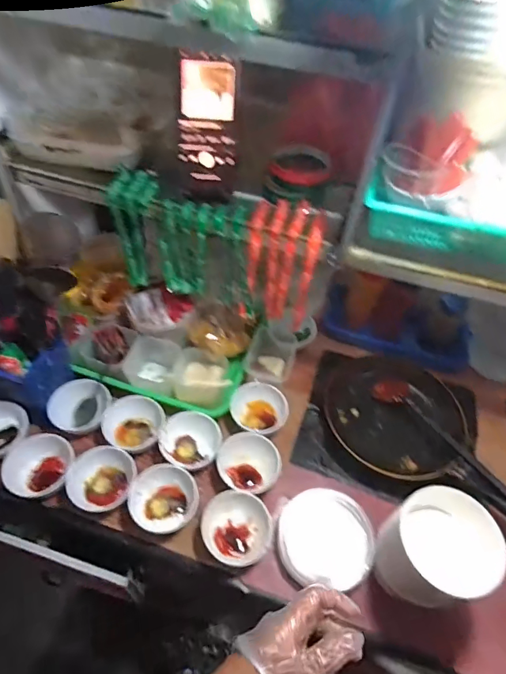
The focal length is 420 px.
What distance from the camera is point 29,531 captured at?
71.5 centimetres

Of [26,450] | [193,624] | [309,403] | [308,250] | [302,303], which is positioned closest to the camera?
[308,250]

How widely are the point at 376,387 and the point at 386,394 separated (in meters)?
0.022

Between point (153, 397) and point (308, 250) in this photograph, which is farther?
point (153, 397)

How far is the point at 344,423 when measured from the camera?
0.754m

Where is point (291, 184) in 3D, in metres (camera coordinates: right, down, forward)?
(0.051, -0.202, 0.555)

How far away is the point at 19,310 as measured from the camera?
1.961 ft

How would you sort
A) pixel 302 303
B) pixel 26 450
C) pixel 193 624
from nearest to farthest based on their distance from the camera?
pixel 302 303
pixel 26 450
pixel 193 624

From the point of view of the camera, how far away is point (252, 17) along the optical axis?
1.204 feet

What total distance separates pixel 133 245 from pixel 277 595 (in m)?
0.531

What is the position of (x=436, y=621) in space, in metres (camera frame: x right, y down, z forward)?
(0.258, 0.400, 0.591)

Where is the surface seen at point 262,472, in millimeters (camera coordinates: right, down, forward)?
(15, 217, 671)

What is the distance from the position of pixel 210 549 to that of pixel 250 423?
0.213 m

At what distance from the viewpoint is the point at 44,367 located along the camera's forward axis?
0.636 m

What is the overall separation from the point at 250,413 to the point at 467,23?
59.0 centimetres

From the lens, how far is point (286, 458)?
0.702m

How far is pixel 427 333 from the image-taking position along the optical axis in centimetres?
86.4

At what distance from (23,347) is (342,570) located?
55.0 cm

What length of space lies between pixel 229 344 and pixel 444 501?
0.410 meters

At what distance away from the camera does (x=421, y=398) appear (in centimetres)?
75.8

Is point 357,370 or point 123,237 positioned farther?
point 357,370

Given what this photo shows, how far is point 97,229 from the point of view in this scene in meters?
0.787

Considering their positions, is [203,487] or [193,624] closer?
[203,487]
